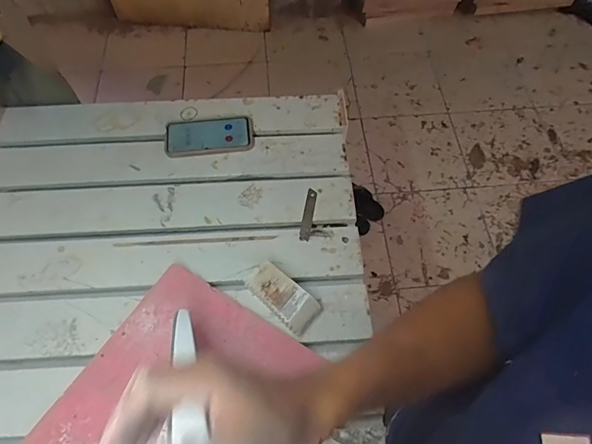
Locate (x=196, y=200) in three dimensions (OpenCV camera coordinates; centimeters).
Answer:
(-17.7, -3.8, 75.8)

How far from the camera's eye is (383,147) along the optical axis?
178.6 centimetres

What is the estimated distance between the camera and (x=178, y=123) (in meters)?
0.820

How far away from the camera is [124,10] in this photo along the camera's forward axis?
81.54 inches

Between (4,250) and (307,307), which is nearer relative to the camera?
(307,307)

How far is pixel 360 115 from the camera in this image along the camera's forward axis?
6.112ft

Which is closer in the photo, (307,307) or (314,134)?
(307,307)

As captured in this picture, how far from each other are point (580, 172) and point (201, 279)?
171.6 centimetres

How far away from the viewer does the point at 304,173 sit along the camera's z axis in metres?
0.785

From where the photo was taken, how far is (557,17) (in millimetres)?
2086

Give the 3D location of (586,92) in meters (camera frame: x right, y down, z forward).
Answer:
(1.314, -0.586, 1.921)

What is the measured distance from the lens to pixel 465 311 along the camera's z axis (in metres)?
0.376

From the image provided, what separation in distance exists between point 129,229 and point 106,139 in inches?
8.49

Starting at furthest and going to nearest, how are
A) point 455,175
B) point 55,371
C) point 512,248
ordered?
point 455,175, point 55,371, point 512,248

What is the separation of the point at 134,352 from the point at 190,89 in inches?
61.35

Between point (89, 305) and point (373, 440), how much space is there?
46.6 centimetres

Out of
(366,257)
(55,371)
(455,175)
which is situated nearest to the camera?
(55,371)

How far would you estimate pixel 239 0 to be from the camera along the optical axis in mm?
1931

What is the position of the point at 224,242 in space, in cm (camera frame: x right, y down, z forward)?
(-12.0, 3.4, 71.2)

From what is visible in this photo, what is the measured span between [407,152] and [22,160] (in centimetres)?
140.5

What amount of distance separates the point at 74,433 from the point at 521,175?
5.655 feet

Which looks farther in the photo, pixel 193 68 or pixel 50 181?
pixel 193 68

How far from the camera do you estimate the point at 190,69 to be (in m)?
1.955
